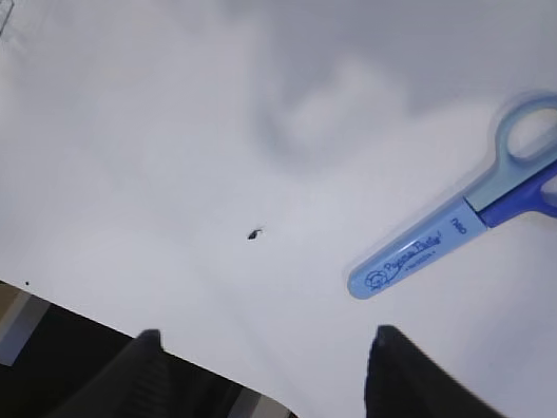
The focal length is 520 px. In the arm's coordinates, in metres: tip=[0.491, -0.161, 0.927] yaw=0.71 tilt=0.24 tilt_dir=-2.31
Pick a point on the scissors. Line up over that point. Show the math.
Scissors: pixel (510, 192)
Spot straight below the gripper: (327, 165)
Offset right in the image ≈ 0.078 m
Offset up in the image ≈ -0.003 m
Image right, in the arm's axes = (cos(yaw), sin(yaw)) = (cos(0.71), sin(0.71)) = (0.758, 0.652)
Image up, in the arm's axes = (-sin(yaw), cos(yaw)) = (-0.652, 0.758)
Move = offset right × image right + offset up × image up = 0.078 × (0.758, 0.652) + (-0.003) × (-0.652, 0.758) = (0.061, 0.049) m
New position = tip + move = (0.491, -0.161) + (0.061, 0.049) = (0.552, -0.112) m
Length of the move = √(0.061² + 0.049²) = 0.078 m
Already lined up (within 0.02 m)? 0.078 ≥ 0.02, so no
